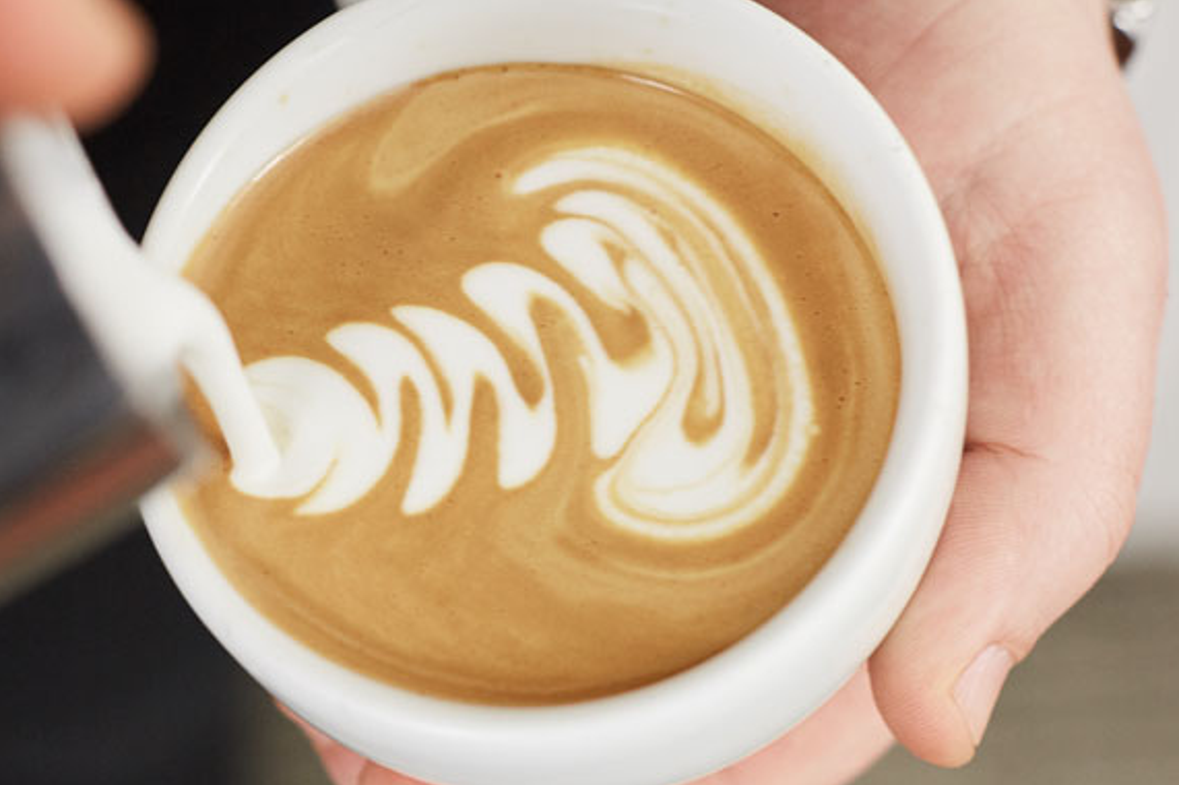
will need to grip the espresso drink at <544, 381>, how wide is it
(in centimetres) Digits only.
8.7

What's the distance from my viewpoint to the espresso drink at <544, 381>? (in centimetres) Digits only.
29.1

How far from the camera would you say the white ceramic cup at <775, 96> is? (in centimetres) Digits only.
29.3

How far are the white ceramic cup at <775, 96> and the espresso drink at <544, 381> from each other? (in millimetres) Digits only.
45

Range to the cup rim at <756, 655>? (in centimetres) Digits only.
26.1

